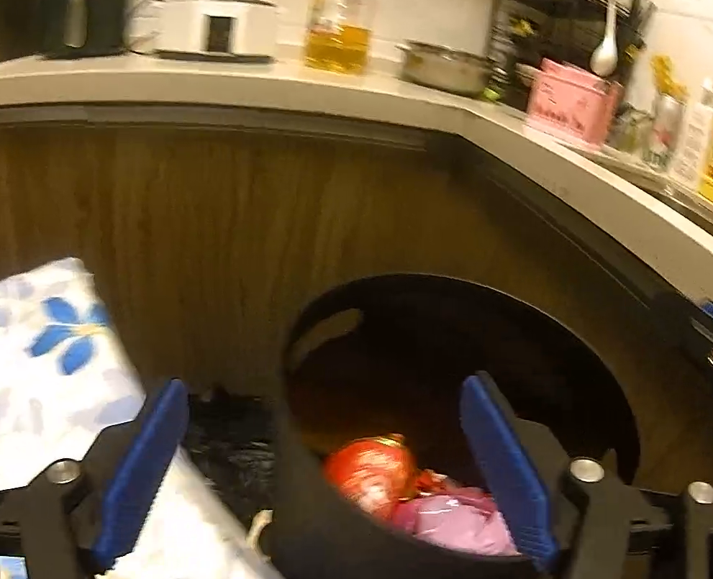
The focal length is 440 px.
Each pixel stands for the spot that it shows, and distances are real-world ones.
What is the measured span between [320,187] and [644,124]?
2.619 ft

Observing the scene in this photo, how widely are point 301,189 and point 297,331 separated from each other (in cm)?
52.3

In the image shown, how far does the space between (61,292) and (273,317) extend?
1.777ft

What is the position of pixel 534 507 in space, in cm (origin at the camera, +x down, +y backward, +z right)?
(4.2, -7.3, 3.5)

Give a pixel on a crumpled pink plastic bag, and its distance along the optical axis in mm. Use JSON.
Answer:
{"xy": [451, 516], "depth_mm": 262}

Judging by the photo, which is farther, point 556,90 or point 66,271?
point 556,90

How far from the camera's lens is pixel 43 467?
0.201 meters

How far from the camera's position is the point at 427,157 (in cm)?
75.7

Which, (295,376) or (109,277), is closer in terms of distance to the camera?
(295,376)

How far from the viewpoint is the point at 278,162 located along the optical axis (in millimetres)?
703

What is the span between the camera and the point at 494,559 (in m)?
0.143

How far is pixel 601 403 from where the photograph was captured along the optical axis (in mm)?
262

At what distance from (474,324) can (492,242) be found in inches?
14.37

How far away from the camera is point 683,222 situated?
13.96 inches

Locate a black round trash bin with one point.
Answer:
[305, 346]

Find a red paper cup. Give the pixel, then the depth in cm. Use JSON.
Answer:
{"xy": [369, 474], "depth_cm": 29.6}

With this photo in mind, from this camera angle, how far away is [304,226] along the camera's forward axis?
0.777m

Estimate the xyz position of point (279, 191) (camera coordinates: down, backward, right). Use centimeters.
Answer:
(-16.5, -73.0, -12.9)

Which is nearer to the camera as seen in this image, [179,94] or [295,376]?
[295,376]

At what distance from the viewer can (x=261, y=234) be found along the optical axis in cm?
76.5
